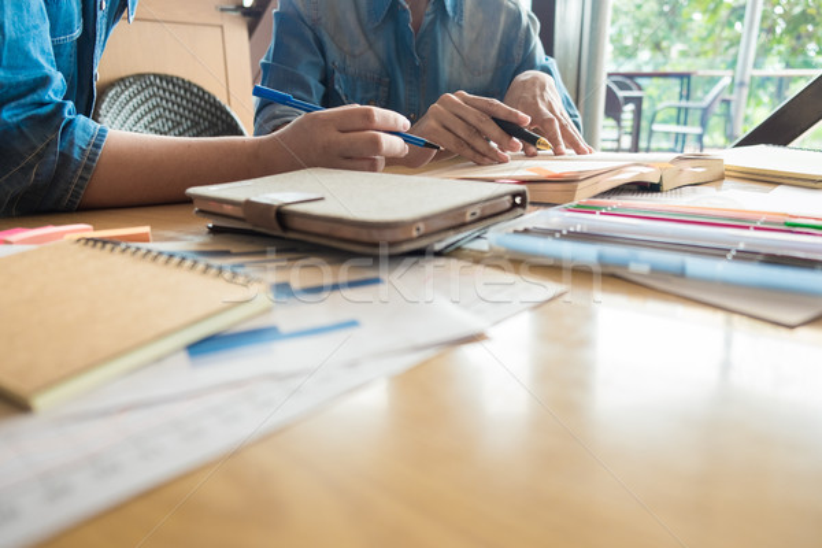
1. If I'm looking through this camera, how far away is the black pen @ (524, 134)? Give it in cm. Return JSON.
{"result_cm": 68.8}
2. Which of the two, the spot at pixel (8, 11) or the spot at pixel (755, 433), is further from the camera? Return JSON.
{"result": "spot at pixel (8, 11)"}
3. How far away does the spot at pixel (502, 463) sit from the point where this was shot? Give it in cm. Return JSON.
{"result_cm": 27.7}
